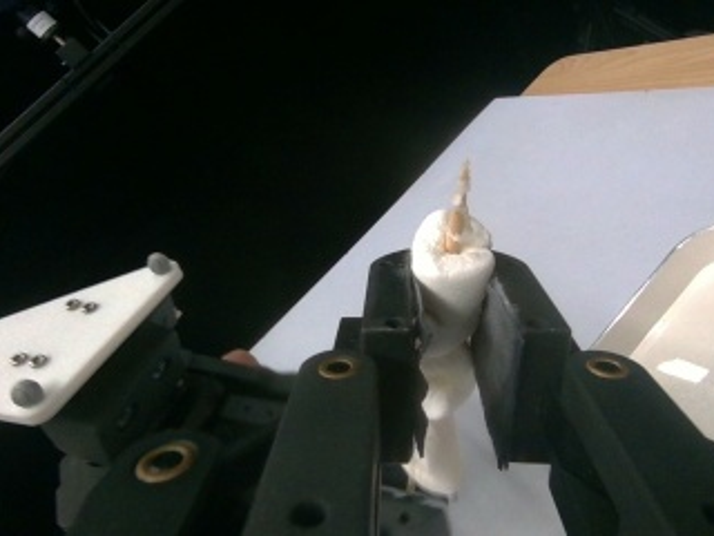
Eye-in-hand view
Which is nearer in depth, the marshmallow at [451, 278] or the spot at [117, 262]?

the marshmallow at [451, 278]

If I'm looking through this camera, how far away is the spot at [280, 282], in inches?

44.8 inches

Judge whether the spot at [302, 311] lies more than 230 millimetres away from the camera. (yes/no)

yes

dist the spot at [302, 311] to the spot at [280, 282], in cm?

63.5 centimetres

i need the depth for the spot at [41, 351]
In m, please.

0.145 metres

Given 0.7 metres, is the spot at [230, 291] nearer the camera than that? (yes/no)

no

